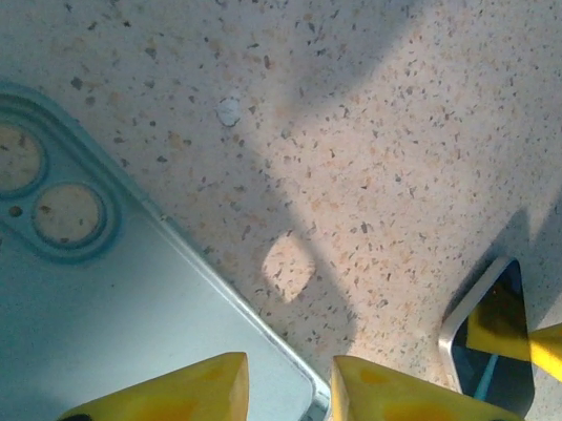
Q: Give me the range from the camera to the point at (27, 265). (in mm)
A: It's about 93 millimetres away.
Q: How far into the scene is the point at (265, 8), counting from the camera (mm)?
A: It's 121 millimetres away.
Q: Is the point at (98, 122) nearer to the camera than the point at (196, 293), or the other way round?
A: Should be the point at (98, 122).
